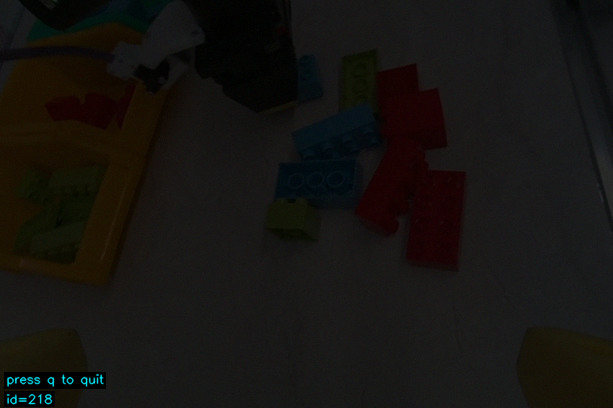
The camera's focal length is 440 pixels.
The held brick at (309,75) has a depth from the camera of 37 cm.
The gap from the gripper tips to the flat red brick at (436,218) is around 21 cm.
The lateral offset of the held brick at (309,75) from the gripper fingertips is 1 cm right.
